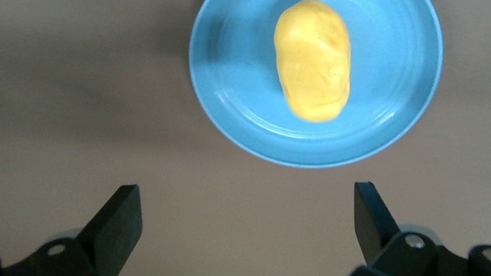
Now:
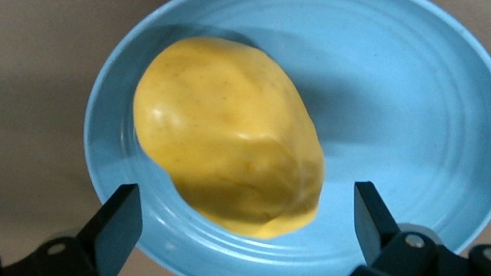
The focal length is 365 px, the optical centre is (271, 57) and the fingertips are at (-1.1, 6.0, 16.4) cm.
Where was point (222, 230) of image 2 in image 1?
[294, 116]
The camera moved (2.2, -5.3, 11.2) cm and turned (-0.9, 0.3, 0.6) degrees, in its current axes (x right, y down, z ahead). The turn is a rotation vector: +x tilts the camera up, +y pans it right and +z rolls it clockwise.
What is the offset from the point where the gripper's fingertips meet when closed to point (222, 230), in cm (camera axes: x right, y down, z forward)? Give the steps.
Match in image 1: (294, 116)
Lens distortion: small
Without the rotation = (294, 116) rotated by (0.9, -0.3, -0.6) degrees = (293, 110)
Shift in y = 110 - 230 = -120 px
Pixels from centre = 110 - 57 = 53 px
Depth = (focal length * move down - pixels from centre * move ahead) / shift = (365 * (-5.3) - 53 * 11.2) / (-120) = (-1934.5 - 593.6) / (-120) = -2528.1 / (-120) = 21.1 cm
Right of the camera = (x - centre x) * depth / focal length = (222 - 271) * 21.1 / 365 = -2.8 cm
Down from the camera = (y - centre y) * depth / focal length = (230 - 57) * 21.1 / 365 = 10.0 cm
From the fingertips = (right, down, depth) - fingertips = (-2.8, 10.0, 21.1) - (-1.1, 6.0, 16.4) = (-1.7, 4.0, 4.7) cm
Would closing now pinch that exact spot? no
